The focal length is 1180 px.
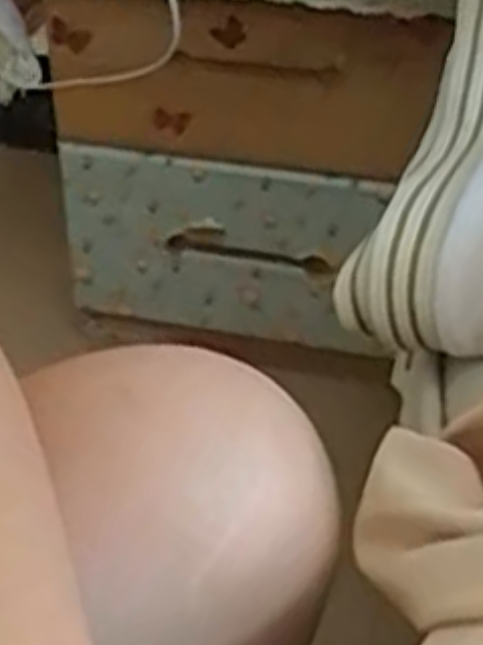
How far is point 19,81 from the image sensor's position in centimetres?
89.5

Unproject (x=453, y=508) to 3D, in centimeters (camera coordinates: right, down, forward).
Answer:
(6.3, 5.4, 36.1)

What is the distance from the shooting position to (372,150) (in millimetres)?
893

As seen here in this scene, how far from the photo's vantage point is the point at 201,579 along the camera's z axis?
339mm

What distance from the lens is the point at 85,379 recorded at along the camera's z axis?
0.351 metres

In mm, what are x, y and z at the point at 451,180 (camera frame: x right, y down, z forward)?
(82, -55, 459)

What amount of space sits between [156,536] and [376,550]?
7.8 cm

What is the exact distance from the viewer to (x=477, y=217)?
1.437ft

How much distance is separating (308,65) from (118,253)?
0.251m

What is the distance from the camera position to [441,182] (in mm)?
460

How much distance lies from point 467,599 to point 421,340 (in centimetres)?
11.8

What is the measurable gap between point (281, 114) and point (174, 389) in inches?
22.78

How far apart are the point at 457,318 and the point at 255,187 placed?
529 millimetres

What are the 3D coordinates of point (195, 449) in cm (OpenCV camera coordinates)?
(-1.3, 3.6, 34.3)

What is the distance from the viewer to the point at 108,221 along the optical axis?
99.9cm

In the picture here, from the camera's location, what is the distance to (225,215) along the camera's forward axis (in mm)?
963

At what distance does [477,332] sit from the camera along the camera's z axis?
0.425m
